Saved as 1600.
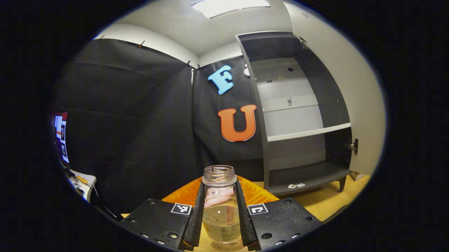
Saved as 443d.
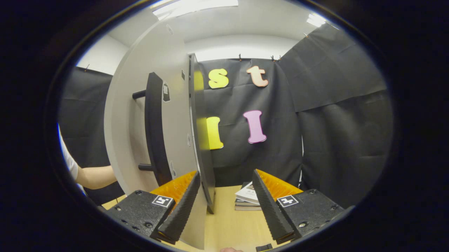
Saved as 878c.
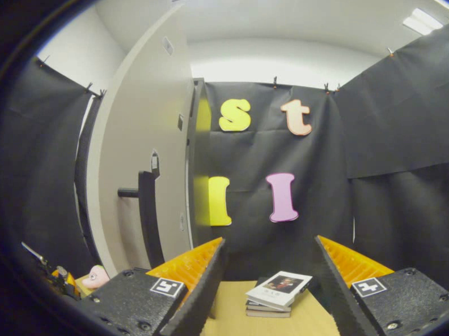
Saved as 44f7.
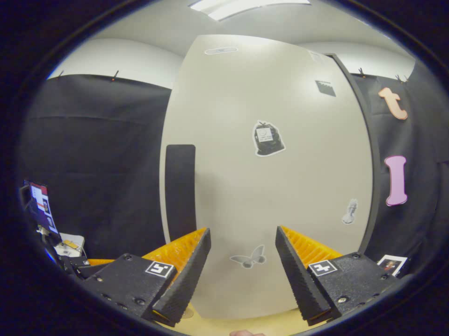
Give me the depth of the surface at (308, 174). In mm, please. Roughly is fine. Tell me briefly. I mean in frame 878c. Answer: Roughly 413 mm from the viewpoint.
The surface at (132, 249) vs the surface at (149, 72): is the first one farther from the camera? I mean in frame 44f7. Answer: no
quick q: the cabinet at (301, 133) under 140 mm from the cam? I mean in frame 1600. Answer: no
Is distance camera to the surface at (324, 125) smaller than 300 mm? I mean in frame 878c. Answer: no
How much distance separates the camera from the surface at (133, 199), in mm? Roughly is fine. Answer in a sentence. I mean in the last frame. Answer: It's roughly 715 mm from the lens.
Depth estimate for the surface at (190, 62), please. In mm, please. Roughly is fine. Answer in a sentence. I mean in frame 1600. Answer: The surface at (190, 62) sits about 1222 mm away.
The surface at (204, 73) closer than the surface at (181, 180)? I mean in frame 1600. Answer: no
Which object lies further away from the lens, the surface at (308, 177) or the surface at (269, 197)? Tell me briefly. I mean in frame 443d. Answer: The surface at (308, 177).
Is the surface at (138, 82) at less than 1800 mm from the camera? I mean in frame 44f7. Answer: yes
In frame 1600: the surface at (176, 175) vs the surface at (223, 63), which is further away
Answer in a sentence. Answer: The surface at (223, 63) is deeper.
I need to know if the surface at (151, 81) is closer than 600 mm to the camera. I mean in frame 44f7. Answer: no
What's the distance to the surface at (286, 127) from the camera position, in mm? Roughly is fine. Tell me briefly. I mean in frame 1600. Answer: Close to 571 mm.
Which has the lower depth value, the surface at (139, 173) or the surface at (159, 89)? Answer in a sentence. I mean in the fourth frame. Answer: The surface at (139, 173) sits closer.
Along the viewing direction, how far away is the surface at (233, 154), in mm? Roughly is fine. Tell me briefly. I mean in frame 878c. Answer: About 453 mm.
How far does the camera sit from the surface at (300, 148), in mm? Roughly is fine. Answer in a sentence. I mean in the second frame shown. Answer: That's 388 mm.
